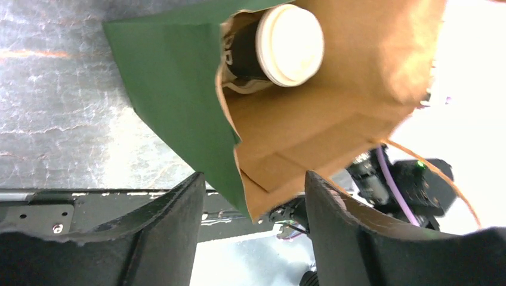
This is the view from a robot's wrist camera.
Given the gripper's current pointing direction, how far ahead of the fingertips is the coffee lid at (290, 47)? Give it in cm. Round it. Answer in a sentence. Ignoring sideways offset, the coffee lid at (290, 47) is ahead of the fingertips along the approach axis by 11cm.
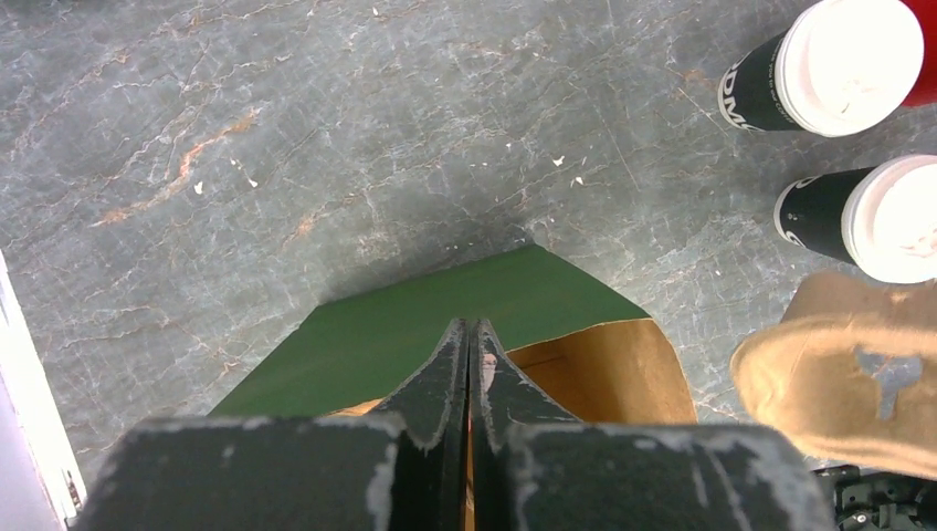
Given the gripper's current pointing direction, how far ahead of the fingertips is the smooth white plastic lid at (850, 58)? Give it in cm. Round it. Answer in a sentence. Ignoring sideways offset, the smooth white plastic lid at (850, 58) is ahead of the fingertips along the approach axis by 22cm.
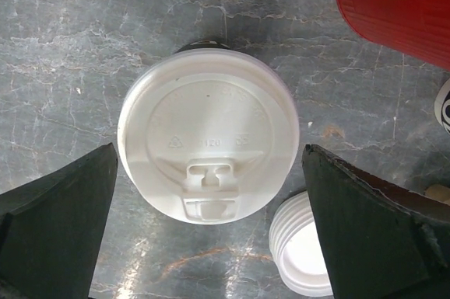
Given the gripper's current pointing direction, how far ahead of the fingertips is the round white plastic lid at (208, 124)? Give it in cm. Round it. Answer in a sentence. Ignoring sideways offset, the round white plastic lid at (208, 124) is ahead of the fingertips along the approach axis by 1cm.
